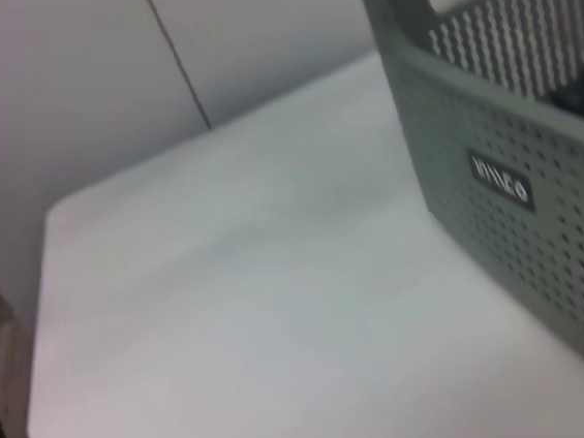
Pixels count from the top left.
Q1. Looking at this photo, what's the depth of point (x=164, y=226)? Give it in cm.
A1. 63.2

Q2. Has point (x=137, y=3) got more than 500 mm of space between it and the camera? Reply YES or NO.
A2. YES

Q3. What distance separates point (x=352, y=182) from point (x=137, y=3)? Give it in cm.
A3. 36.9

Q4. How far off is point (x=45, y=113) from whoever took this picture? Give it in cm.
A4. 79.5

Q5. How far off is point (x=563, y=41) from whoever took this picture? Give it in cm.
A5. 50.8

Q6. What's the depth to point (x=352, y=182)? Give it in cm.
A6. 57.3

